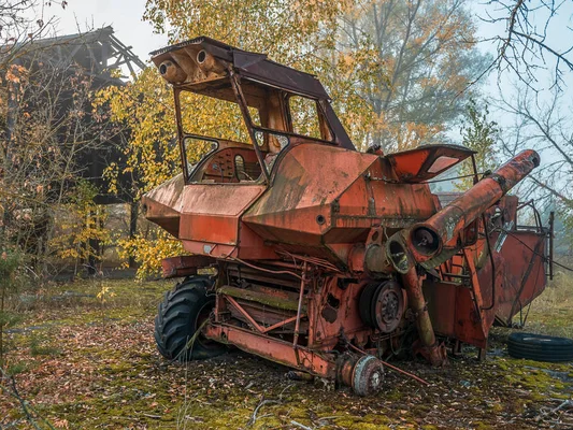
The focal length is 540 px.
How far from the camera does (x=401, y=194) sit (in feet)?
17.0

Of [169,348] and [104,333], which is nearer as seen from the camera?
[169,348]

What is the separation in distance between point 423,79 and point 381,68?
1261cm

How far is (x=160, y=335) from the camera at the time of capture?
18.9ft

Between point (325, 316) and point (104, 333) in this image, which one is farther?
point (104, 333)

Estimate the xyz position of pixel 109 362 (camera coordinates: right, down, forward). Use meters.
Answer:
(-1.92, 1.60, 5.85)

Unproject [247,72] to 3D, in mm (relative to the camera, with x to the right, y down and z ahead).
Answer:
(-328, -1208, 4550)

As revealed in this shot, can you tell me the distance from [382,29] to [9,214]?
691 inches

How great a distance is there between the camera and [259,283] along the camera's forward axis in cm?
567

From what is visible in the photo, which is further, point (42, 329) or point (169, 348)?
point (42, 329)

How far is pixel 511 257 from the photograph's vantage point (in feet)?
22.0

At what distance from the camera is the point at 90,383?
16.6 feet

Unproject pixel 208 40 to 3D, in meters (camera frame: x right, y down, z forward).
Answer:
(-0.63, -1.41, 4.33)

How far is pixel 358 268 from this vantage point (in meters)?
4.68

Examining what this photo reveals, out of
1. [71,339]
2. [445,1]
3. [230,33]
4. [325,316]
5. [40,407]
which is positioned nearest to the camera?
[40,407]

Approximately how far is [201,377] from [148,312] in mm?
4440

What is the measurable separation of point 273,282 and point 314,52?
6.43 m

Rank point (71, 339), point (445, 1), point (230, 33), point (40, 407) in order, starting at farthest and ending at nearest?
point (445, 1)
point (230, 33)
point (71, 339)
point (40, 407)

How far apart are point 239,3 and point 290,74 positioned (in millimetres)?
5119

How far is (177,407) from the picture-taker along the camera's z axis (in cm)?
451

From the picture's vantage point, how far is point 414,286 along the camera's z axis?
5.38 metres

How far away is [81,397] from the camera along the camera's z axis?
4.68 metres

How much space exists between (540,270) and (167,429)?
5.40 meters
